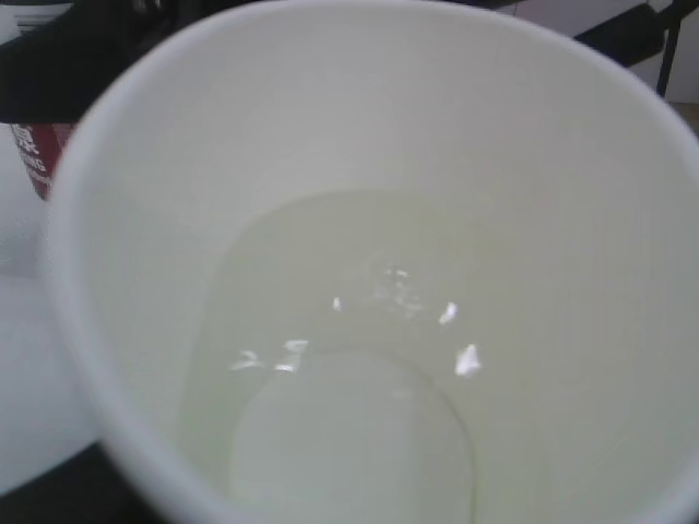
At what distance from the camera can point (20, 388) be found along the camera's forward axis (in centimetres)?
20.8

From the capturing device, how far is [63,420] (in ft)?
0.656

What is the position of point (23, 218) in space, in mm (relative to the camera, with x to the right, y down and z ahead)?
(-164, -13, 273)

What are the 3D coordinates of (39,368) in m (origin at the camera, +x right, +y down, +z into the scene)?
(-0.123, 0.049, 0.215)

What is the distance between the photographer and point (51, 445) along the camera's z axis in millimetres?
193

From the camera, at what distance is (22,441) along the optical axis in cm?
19.3

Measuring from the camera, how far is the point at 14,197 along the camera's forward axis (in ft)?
0.928

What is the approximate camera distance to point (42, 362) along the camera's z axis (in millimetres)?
216

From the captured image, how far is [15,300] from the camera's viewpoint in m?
0.237

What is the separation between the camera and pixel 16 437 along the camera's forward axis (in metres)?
0.194

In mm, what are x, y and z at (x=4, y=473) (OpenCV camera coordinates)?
(-118, 78, 185)

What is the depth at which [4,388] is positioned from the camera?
207mm
